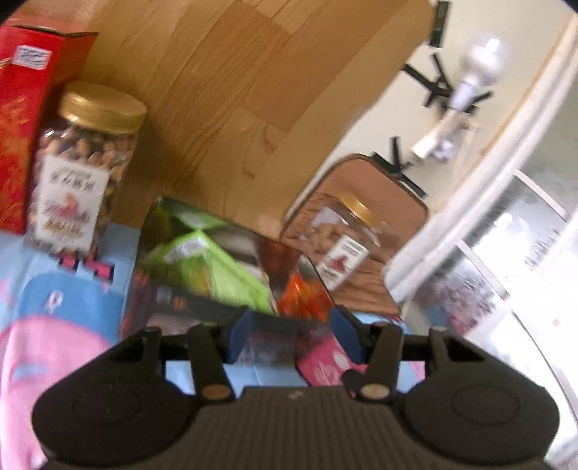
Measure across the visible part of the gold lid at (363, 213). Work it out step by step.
True span ≈ 8.7 cm
Opposite edges: (340, 194), (382, 229)
Span in pixels = sqrt((382 - 340)^2 + (229 - 194)^2) = 55 px
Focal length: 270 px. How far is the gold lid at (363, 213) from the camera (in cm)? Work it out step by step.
Distance = focal length * true span / span in pixels = 270 * 8.7 / 55 = 42.7 cm
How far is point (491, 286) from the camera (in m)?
0.54
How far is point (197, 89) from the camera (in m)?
0.27
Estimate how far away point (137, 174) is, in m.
0.30
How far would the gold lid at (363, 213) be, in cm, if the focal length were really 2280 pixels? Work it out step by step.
Distance = focal length * true span / span in pixels = 2280 * 8.7 / 55 = 360.7 cm
